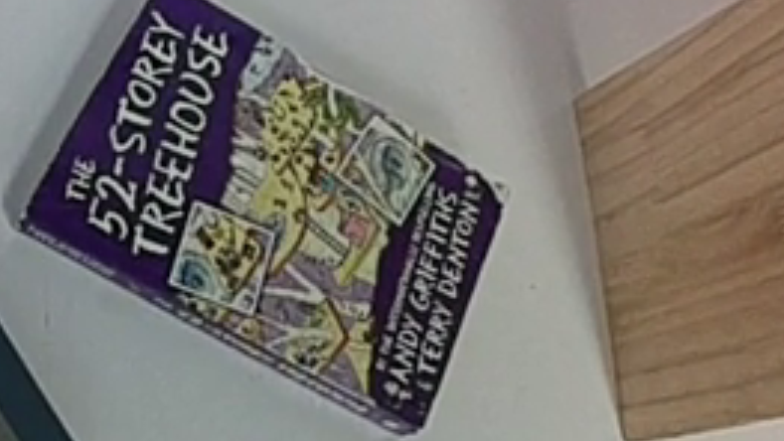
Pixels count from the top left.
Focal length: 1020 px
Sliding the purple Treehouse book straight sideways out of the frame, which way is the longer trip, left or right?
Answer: right
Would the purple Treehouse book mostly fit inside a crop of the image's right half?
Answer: no
